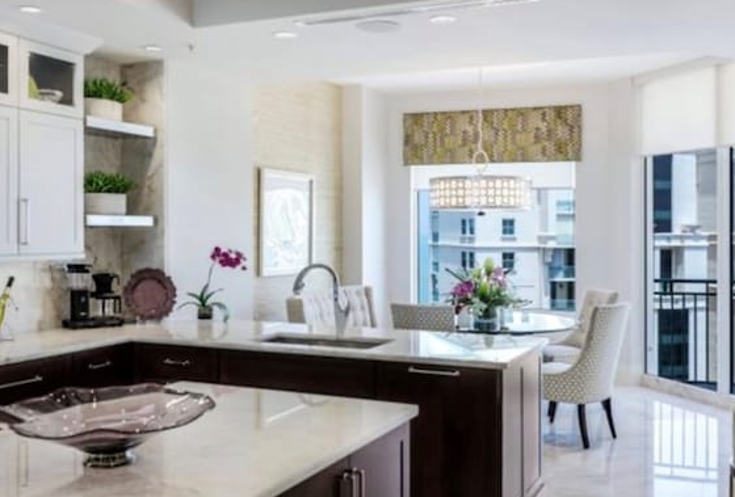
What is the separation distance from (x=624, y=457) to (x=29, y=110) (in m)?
4.13

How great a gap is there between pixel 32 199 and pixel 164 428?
2.77 m

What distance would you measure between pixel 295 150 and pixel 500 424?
4277mm

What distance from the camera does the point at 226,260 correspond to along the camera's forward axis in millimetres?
5112

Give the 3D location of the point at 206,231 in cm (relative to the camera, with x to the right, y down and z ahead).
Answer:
(-114, -12, 547)

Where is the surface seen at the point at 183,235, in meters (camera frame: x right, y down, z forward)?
(-1.25, -0.09, 5.24)

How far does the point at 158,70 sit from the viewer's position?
5.06 metres

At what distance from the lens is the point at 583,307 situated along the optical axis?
22.0 ft

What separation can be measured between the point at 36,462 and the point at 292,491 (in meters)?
0.62

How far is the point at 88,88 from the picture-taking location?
4705 mm

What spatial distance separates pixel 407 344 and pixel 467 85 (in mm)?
4453

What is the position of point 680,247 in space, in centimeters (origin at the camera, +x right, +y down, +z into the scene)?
(291, -1, 705)

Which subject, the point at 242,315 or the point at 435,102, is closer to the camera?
the point at 242,315

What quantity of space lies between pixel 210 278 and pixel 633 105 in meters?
4.33

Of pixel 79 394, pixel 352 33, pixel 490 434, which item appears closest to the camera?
pixel 79 394

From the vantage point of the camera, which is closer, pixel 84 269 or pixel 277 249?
pixel 84 269

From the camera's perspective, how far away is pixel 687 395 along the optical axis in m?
6.77

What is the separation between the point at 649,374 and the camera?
7258mm

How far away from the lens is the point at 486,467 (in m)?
3.28

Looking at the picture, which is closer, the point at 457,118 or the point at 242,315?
the point at 242,315

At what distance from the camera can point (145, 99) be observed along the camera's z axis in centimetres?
514

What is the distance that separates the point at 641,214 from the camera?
23.9 ft

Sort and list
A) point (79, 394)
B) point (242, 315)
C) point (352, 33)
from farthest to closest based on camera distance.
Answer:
point (242, 315) → point (352, 33) → point (79, 394)
